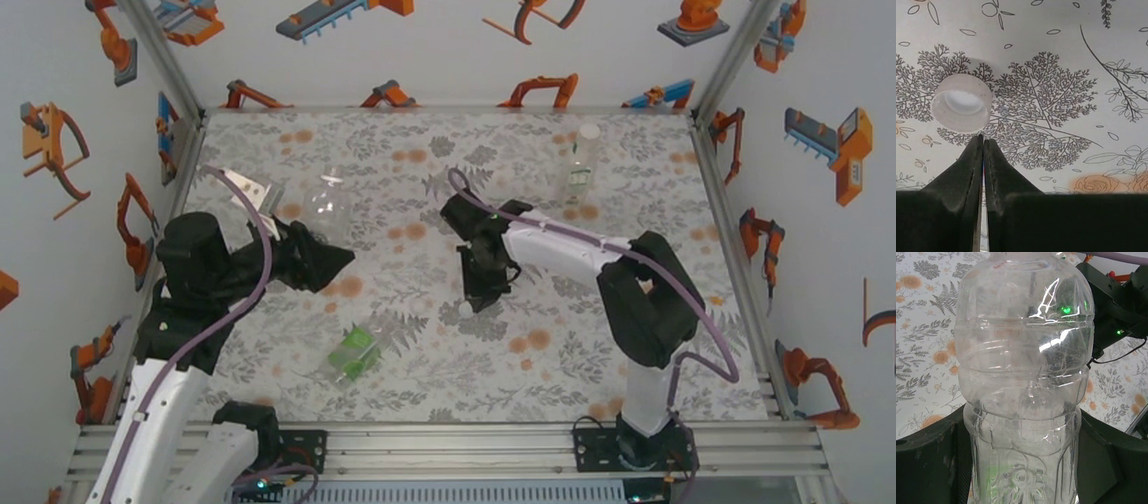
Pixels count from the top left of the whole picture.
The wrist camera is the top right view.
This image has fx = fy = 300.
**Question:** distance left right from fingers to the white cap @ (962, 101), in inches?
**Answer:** Left 0.4 inches

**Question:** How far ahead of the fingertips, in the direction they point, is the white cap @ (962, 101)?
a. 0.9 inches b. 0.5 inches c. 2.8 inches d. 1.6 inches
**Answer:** a

